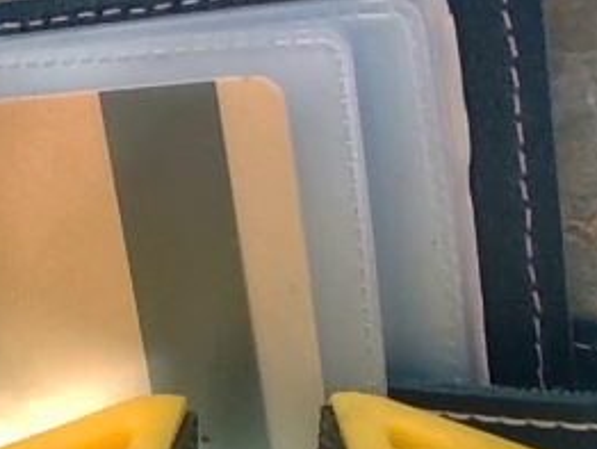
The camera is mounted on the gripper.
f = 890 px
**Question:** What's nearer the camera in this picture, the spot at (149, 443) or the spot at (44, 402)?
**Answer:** spot at (149, 443)

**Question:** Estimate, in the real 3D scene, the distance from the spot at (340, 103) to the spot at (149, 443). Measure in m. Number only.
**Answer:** 0.035

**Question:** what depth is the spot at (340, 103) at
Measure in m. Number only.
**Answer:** 0.084

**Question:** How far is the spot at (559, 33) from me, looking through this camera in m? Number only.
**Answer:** 0.090

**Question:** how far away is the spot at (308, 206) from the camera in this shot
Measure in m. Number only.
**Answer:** 0.088

